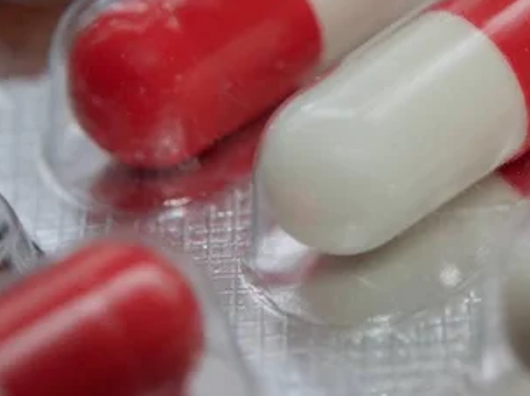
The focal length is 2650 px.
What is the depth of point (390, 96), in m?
0.102
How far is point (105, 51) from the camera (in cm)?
10.7
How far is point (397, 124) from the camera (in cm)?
10.1
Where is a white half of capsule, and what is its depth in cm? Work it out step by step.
Location: (390, 136)
Opposite edges: (271, 212), (504, 59)
Size in pixels = √((504 - 271)² + (212 - 59)²) = 279 px
Real size ≈ 1.1 cm
Distance = focal length · real size / size in pixels = 2650 · 1.1 / 279 = 10.4 cm
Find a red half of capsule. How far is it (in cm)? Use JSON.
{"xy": [193, 56], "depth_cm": 10.7}
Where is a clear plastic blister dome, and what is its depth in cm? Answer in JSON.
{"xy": [459, 127], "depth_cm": 10.2}
